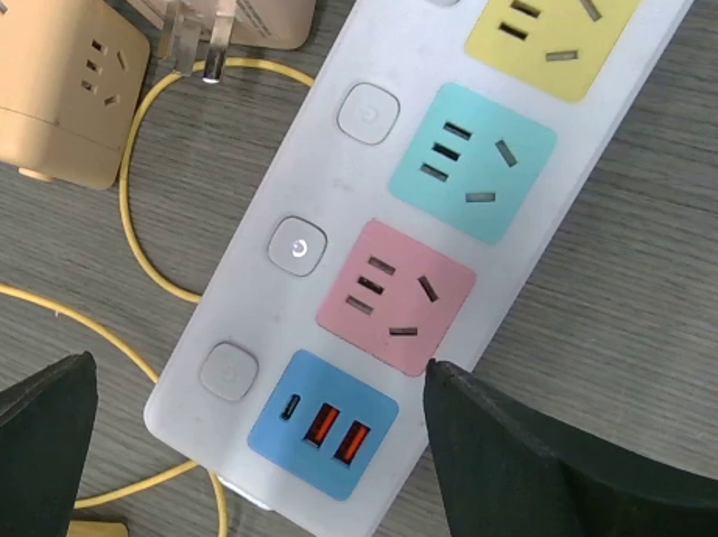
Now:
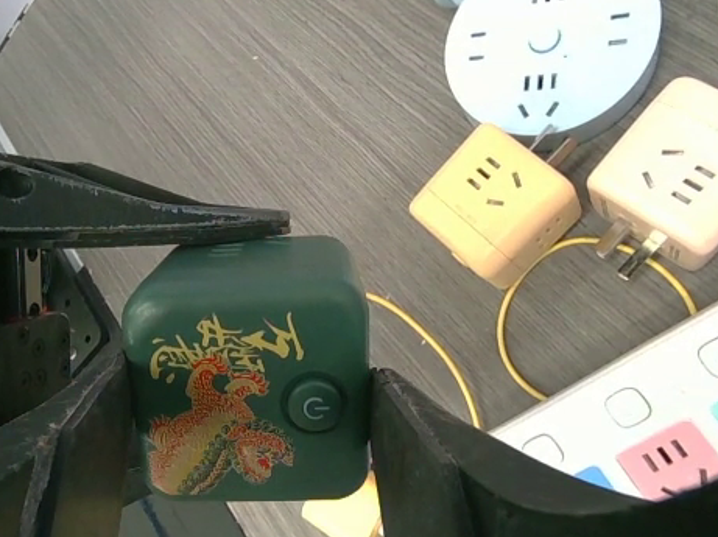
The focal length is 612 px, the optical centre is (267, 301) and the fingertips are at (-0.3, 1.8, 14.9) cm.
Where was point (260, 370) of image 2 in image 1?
out of view
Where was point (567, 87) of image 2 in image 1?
out of view
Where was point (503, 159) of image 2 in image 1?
out of view
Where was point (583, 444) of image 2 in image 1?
[271, 328]
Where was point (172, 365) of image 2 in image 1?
out of view
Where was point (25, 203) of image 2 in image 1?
out of view
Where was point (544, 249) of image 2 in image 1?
[127, 110]
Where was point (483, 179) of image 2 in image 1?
out of view
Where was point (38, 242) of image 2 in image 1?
out of view
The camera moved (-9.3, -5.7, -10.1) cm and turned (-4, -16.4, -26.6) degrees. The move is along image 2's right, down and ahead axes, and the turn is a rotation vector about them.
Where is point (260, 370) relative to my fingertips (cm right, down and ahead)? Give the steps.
In image 1: out of view, so can't triangulate
Estimated depth ≈ 13.9 cm
Right of the camera = (x - centre x) · depth / focal length = (260 - 267) · 13.9 / 612 = -0.2 cm
Down from the camera = (y - centre y) · depth / focal length = (370 - 301) · 13.9 / 612 = 1.6 cm
From the fingertips = (right, down, depth) - fingertips = (-0.2, 1.6, 13.9) - (-0.3, 1.8, 14.9) = (0.1, -0.2, -1.0) cm
Between the fingers? yes
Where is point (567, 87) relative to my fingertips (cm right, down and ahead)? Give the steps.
In image 1: out of view, so can't triangulate
Estimated depth ≈ 29.7 cm
Right of the camera ≈ 14.8 cm
Down from the camera ≈ -10.5 cm
From the fingertips = (right, down, depth) - fingertips = (14.8, -10.5, 29.7) - (-0.3, 1.8, 14.9) = (15.1, -12.3, 14.8) cm
Between the fingers? no
